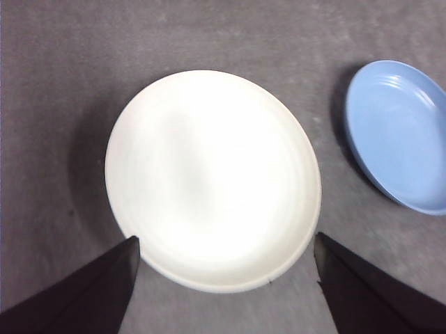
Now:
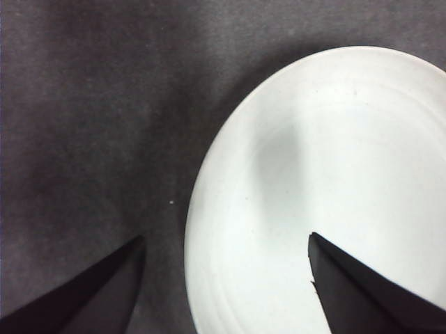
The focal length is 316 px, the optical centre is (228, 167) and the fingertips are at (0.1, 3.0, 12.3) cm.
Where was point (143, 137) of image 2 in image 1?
[79, 126]
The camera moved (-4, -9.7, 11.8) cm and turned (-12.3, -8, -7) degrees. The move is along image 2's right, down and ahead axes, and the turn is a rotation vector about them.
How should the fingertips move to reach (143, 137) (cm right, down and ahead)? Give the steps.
Same point in image 1: (79, 126)
Lens distortion: small
With the camera's turn undone = (79, 126) rotated by (12.3, 8, 7) degrees = (133, 43)
Shift in y = 43 − 137 = -94 px
Pixels from centre = 43 − 167 = -124 px
Depth = (focal length × move down − pixels from centre × move ahead) / shift = (316 × (-9.7) − (-124) × 11.8) / (-94) = (-3065.2 − (-1463.2)) / (-94) = -1602 / (-94) = 17.0 cm
Right of the camera = (x − centre x) × depth / focal length = (143 − 228) × 17.0 / 316 = -4.6 cm
Down from the camera = (y − centre y) × depth / focal length = (137 − 167) × 17.0 / 316 = -1.6 cm
From the fingertips = (right, down, depth) − fingertips = (-4.6, -1.6, 17.0) − (0.1, 3.0, 12.3) = (-4.7, -4.6, 4.7) cm
Would the fingertips close on that exact spot? no
